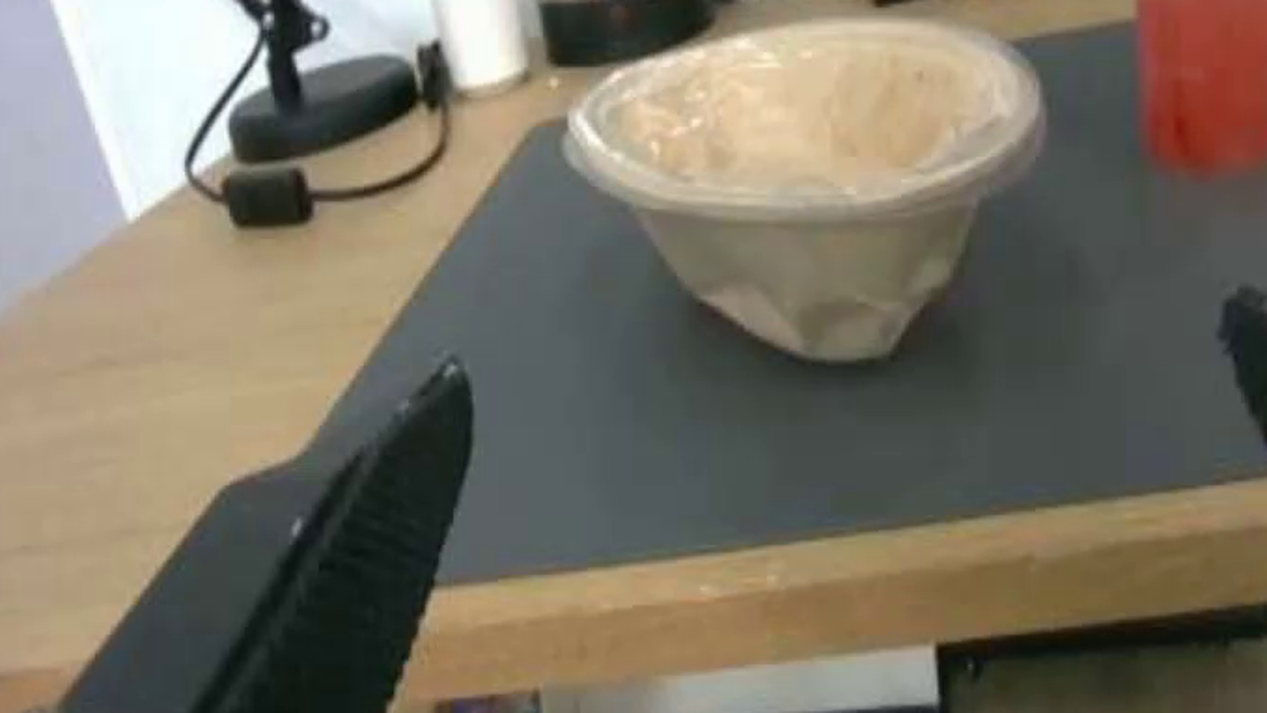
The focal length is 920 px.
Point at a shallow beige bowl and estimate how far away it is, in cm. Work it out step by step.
Pixel: (758, 137)
Endpoints: (693, 292), (885, 19)
Apparent size = √((885 - 693)² + (292 - 19)²) = 334 px
Actual size ≈ 14.1 cm
Depth = focal length × actual size / apparent size = 920 × 14.1 / 334 = 38.8 cm
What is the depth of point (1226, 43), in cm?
38.9
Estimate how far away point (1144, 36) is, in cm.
42.6
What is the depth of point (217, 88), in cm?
98.6
